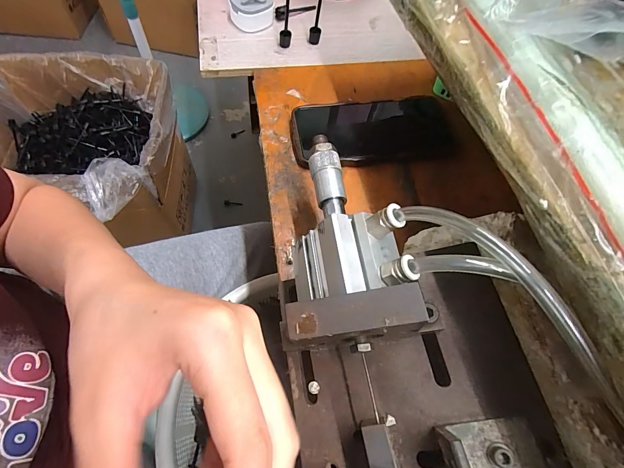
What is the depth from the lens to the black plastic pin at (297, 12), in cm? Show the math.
Opposite edges: (274, 12), (315, 11)
Physical span across the line of sight ≈ 5.6 cm
Apparent span = sqrt((315 - 274)^2 + (12 - 11)^2) = 41 px
Focal length ≈ 320 px
Distance from the camera = focal length * physical span / apparent span = 320 * 5.6 / 41 = 43.7 cm
